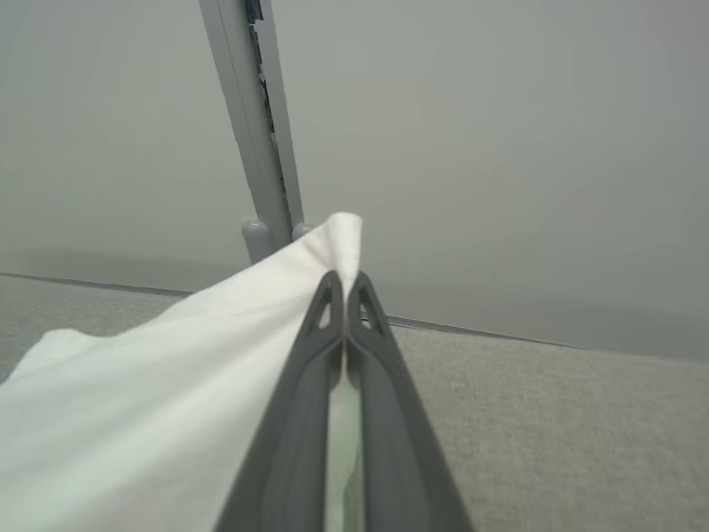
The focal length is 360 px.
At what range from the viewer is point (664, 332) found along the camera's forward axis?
0.459m

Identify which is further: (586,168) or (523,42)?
(586,168)

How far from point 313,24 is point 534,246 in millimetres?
324

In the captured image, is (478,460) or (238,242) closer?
(478,460)

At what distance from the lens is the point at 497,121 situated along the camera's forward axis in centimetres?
33.2

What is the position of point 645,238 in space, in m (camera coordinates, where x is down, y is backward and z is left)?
(-0.030, -0.380, -0.310)

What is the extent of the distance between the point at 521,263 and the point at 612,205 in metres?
0.111

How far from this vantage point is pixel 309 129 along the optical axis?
0.374 m

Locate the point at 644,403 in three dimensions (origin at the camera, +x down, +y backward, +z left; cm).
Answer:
(7.1, -18.4, -15.0)

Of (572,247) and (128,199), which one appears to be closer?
(572,247)

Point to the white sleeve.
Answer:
(136, 413)

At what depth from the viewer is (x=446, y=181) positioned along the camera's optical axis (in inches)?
15.10

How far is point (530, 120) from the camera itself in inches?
12.84

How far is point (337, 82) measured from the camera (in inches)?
13.25

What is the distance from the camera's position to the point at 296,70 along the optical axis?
33.6 cm

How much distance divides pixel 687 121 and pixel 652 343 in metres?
0.308

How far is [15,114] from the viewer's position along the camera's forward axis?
1.338 feet

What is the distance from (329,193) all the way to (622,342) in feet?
1.442
